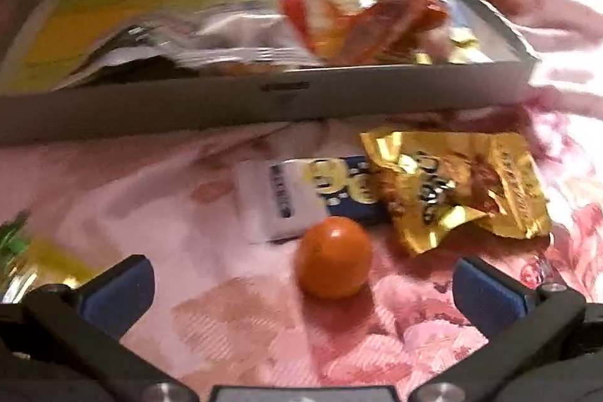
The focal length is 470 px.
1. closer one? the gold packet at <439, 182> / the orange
Comparing the gold packet at <439, 182> with the orange, the nearer to the camera is the orange.
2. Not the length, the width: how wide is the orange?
The estimated width of the orange is 3.1 centimetres.
